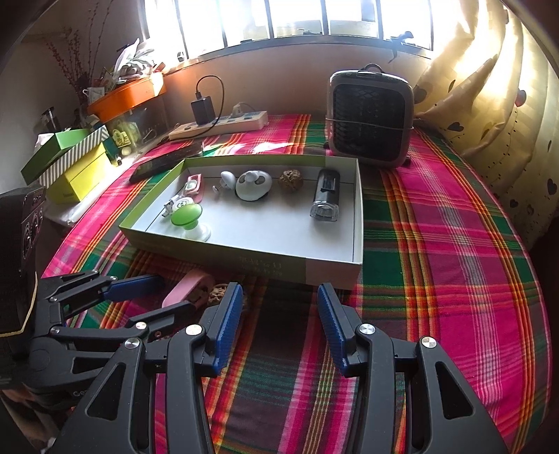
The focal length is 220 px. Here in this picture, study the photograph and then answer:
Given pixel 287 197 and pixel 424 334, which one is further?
pixel 287 197

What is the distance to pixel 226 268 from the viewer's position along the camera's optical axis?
0.579ft

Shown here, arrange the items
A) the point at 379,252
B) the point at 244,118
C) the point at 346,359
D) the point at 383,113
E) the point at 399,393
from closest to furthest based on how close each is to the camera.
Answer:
the point at 346,359, the point at 399,393, the point at 379,252, the point at 383,113, the point at 244,118

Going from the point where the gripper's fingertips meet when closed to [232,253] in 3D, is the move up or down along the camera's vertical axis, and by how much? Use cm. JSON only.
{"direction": "up", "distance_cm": 2.2}

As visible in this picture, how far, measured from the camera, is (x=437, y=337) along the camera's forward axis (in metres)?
0.115

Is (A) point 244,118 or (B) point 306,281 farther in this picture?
(A) point 244,118

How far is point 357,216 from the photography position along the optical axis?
183mm

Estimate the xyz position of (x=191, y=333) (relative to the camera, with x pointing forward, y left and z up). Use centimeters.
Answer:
(7.4, 3.4, -3.9)

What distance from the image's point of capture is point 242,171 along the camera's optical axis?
0.900ft

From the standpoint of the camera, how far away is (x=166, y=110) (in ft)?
1.921

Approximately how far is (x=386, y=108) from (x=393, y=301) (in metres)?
0.218

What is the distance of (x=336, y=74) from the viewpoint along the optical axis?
0.215m

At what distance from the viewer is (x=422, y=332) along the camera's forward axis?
0.396 feet

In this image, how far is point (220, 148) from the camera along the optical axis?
373 millimetres

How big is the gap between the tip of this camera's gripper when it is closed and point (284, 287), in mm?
37

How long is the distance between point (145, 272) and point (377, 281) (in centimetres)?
22.0

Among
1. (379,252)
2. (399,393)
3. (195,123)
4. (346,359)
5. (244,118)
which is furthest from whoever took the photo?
(195,123)

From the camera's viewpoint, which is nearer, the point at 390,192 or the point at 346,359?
the point at 346,359

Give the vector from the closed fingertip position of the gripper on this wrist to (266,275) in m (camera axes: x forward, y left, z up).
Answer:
(0.038, 0.010, 0.004)

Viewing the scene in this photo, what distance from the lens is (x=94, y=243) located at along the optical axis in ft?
0.788

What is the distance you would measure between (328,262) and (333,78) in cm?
24.1

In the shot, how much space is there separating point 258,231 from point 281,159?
0.321 feet

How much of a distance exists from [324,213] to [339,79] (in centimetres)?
17.8

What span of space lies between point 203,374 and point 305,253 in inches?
5.39

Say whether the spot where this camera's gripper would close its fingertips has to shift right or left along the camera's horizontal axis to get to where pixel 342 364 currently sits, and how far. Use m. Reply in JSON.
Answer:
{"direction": "right", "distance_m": 0.023}

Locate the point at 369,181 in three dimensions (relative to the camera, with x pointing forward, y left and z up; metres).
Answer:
(0.251, -0.116, 0.067)

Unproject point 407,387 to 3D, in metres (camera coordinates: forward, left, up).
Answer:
(0.056, -0.050, -0.059)
